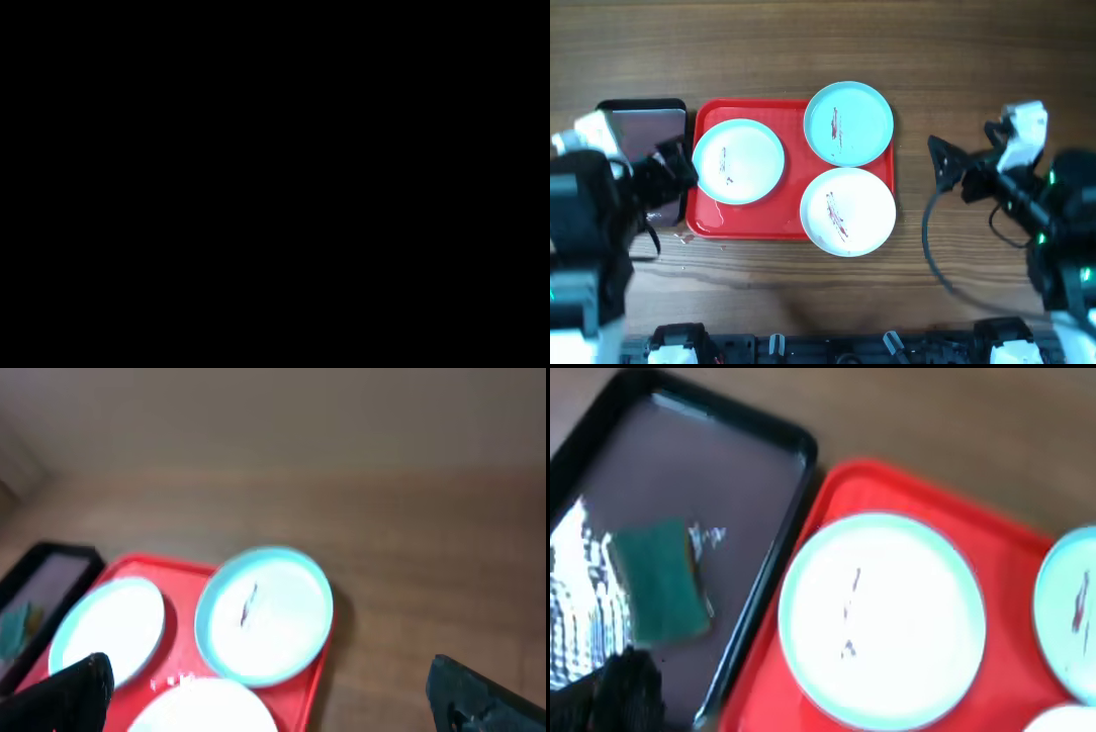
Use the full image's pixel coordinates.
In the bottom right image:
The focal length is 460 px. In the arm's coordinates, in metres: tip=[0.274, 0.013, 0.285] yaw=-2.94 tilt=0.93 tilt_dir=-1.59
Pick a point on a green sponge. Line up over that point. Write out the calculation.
Green sponge: pixel (662, 584)
Going straight down, the gripper lands at: (774, 708)
Offset right in the image ~ -0.094 m
Offset up in the image ~ 0.084 m
Image right, in the arm's axes = (cos(yaw), sin(yaw)) = (cos(-2.94), sin(-2.94)) = (-0.980, -0.200)
Image up, in the arm's axes = (-sin(yaw), cos(yaw)) = (0.200, -0.980)
Move = offset right * image right + offset up * image up = -0.094 * (-0.980, -0.200) + 0.084 * (0.200, -0.980) = (0.109, -0.064) m
New position = tip + move = (0.274, 0.013) + (0.109, -0.064) = (0.383, -0.051) m
Distance to move = sqrt(0.109**2 + (-0.064)**2) = 0.126 m
Already lined up (within 0.02 m)? 0.126 >= 0.02, so no
